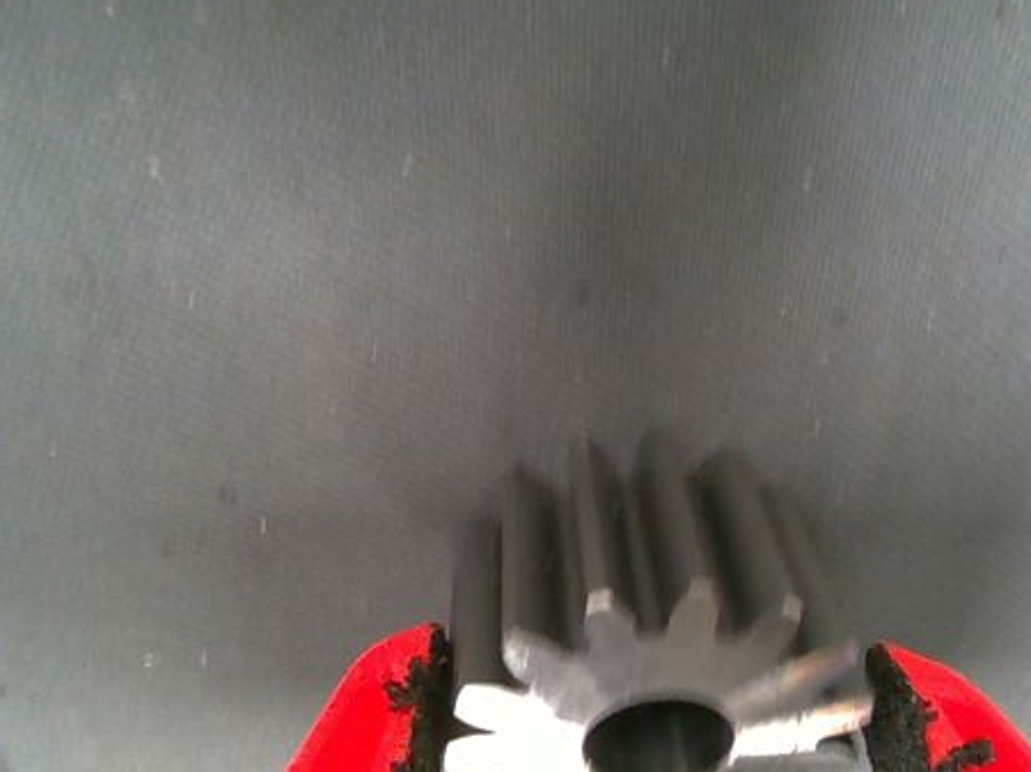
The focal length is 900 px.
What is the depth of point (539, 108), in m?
0.074
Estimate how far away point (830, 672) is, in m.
0.079
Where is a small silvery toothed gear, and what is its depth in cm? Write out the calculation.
Location: (658, 670)
Opposite edges: (456, 701), (829, 597)
Apparent size = sqrt((829 - 456)^2 + (701 - 597)^2) = 387 px
Physical size ≈ 3.5 cm
Distance from the camera = focal length * physical size / apparent size = 900 * 3.5 / 387 = 8.1 cm
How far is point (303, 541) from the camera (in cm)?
9.9
